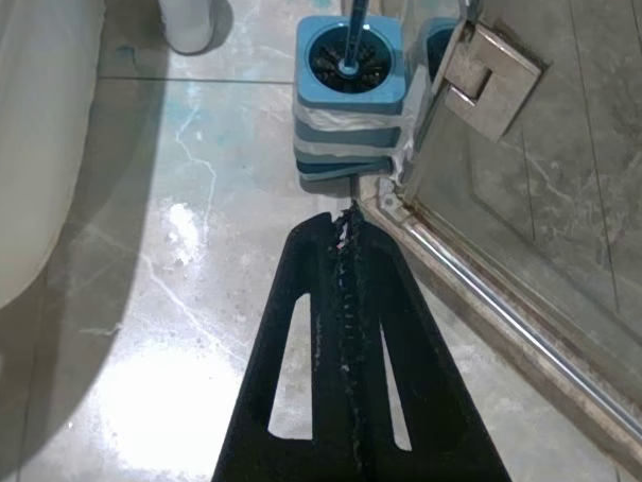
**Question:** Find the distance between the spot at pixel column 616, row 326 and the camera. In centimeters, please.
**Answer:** It's roughly 62.3 cm from the lens.

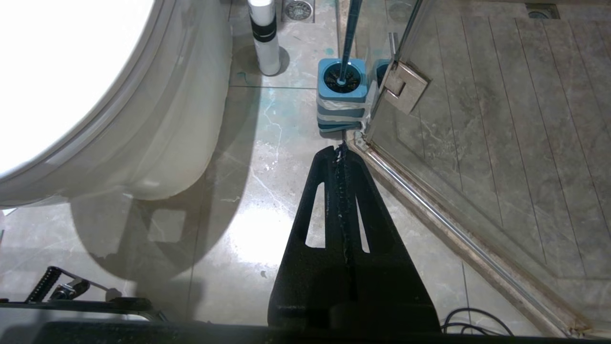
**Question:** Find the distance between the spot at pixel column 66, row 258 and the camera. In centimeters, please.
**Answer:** It's roughly 66.9 cm from the lens.

